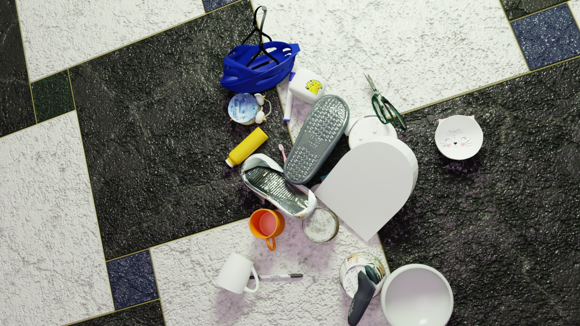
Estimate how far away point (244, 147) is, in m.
1.168
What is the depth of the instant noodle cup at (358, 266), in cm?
103.9
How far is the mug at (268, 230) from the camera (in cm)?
111.7
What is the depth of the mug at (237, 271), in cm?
112.7
